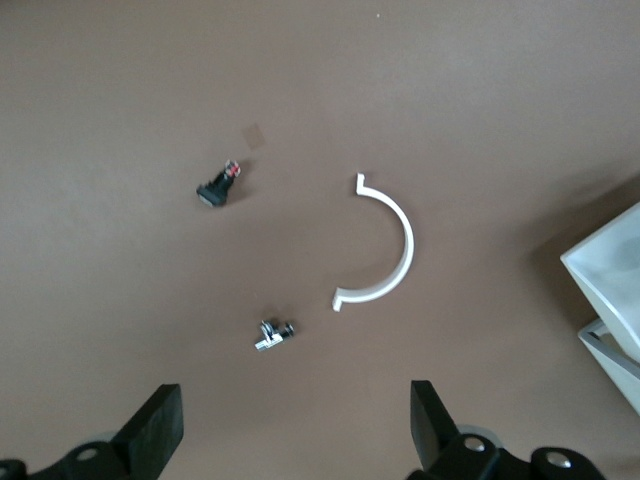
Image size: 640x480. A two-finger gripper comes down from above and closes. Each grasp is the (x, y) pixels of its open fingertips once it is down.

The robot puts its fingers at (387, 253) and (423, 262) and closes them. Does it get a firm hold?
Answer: Yes

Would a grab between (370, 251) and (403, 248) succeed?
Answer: No

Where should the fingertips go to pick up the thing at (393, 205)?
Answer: [[395, 253], [416, 257]]

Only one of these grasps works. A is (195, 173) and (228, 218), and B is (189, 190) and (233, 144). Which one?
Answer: A

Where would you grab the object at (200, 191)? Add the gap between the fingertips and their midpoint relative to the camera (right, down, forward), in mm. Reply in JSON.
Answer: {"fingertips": [[211, 175], [235, 197]], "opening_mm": 42, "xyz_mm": [-132, -77, 513]}

